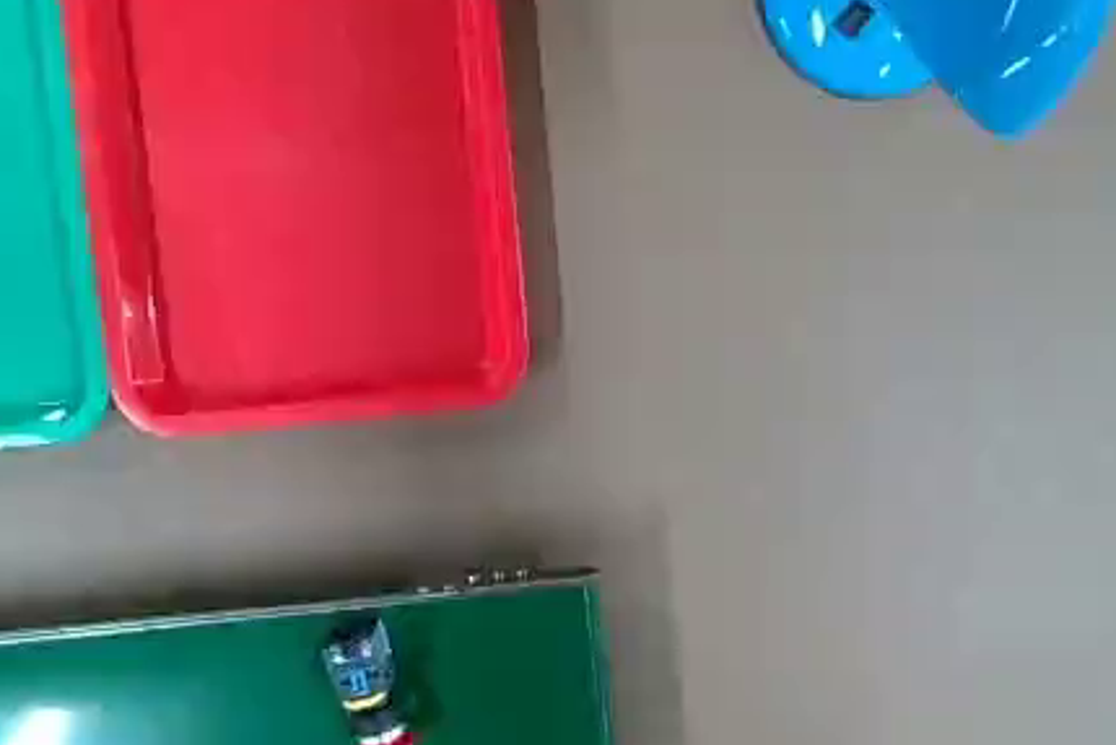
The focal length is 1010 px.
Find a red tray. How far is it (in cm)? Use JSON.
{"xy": [284, 32], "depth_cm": 63.1}
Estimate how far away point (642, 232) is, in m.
0.641
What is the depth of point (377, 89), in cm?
63.3
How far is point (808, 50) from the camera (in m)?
0.618
